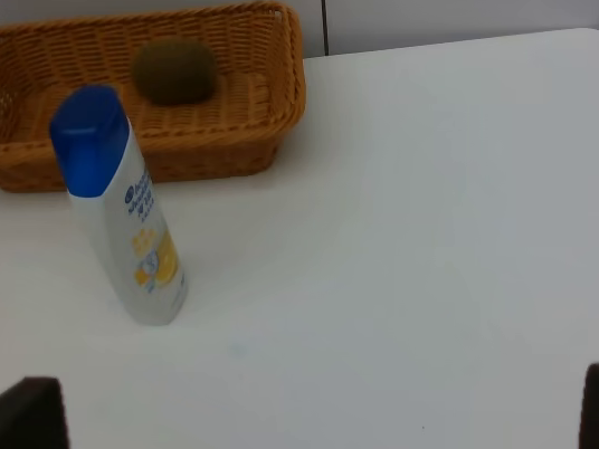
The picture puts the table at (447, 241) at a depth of 20 inches.
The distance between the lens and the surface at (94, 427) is 17 inches.
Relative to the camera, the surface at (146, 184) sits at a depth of 16 inches.
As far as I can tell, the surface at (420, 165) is 23 inches from the camera.
